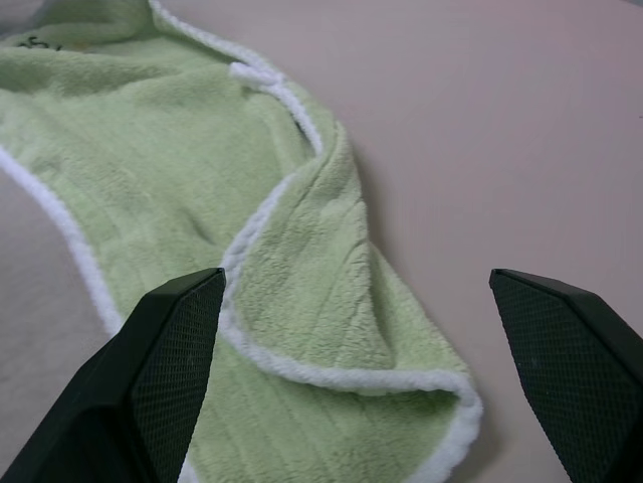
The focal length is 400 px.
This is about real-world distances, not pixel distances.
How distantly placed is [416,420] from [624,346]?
92mm

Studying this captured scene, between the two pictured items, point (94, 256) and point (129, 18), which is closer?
point (94, 256)

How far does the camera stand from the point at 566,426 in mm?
72

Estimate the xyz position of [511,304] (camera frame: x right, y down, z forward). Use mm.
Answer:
(46, 15, 93)

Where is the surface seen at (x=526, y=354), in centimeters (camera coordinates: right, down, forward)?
(4.6, 2.5, 8.6)

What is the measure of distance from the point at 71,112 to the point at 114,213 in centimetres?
13.3

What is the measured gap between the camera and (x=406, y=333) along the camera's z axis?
0.537ft

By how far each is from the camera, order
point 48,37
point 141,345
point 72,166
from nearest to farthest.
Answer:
point 141,345 < point 72,166 < point 48,37

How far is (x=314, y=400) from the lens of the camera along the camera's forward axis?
145 millimetres

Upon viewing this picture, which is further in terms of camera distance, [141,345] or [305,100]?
[305,100]

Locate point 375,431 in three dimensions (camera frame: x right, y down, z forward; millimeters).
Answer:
(20, 66, 137)

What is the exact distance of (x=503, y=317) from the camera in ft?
0.322

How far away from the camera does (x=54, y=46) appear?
0.340 m

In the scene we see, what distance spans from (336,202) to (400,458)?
11.0 centimetres

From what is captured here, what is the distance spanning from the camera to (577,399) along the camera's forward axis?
0.224 ft

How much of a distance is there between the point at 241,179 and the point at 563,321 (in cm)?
19.3

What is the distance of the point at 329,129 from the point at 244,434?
0.164 metres

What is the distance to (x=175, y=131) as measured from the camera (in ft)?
0.891

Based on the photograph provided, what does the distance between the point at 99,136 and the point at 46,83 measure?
9.0 centimetres

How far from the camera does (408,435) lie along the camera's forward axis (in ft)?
0.452

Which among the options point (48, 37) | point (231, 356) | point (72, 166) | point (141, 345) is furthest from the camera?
point (48, 37)

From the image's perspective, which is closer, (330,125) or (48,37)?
(330,125)

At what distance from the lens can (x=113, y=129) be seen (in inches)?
10.60
